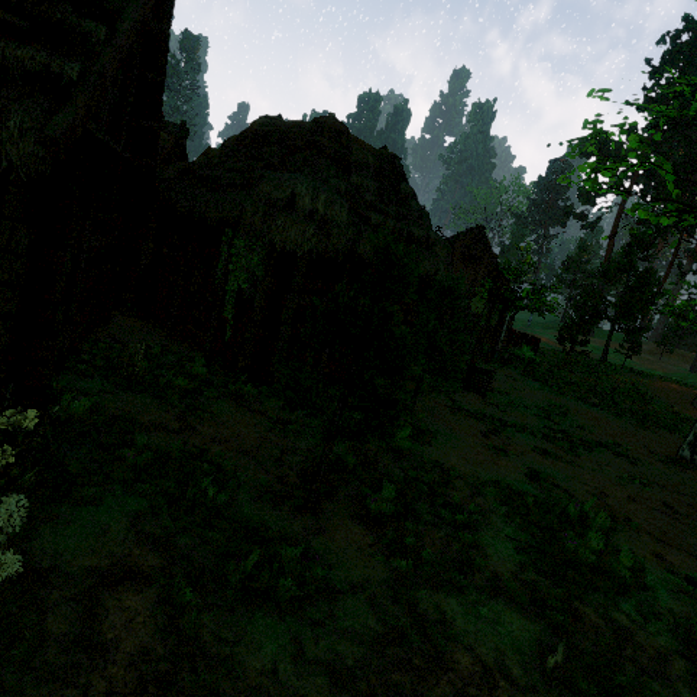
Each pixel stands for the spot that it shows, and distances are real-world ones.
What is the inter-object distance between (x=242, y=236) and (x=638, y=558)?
9.89 m

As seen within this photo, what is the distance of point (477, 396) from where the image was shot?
16403 millimetres

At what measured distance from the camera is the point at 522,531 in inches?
288

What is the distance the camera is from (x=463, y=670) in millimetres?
4336

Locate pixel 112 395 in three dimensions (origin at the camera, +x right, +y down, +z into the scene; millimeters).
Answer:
(-3779, 724, 7428)

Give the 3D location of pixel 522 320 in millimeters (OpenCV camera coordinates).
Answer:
(24260, -4151, 64390)

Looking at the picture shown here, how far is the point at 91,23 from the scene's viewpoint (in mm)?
5716

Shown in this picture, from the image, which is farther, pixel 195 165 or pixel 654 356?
pixel 654 356

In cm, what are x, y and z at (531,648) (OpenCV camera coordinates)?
(186, 303, 485)

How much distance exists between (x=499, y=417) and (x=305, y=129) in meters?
10.4

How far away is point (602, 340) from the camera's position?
5392 centimetres

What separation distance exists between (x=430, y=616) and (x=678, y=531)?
716 cm

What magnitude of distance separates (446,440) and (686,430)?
47.7 feet

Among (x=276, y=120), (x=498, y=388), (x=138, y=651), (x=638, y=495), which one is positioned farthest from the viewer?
(x=498, y=388)

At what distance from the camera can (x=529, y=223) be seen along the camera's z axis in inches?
2877

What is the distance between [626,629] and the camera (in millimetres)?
5573

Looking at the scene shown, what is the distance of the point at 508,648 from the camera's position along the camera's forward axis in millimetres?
4754

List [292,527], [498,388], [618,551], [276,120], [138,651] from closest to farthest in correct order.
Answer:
[138,651] → [292,527] → [618,551] → [276,120] → [498,388]

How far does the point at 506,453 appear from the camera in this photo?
11.2 m

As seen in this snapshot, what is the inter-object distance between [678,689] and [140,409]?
754cm

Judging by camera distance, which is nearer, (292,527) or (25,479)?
(25,479)

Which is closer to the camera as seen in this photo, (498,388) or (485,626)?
(485,626)

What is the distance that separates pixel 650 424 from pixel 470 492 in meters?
14.2
